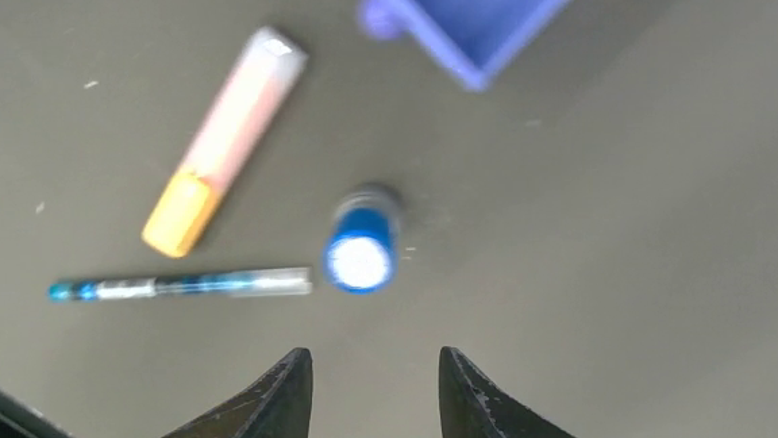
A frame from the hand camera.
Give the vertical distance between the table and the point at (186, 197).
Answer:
approx. 1.6 cm
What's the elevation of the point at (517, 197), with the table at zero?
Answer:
approx. 0.0 cm
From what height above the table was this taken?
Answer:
approx. 25.5 cm
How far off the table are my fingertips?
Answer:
approx. 12.9 cm
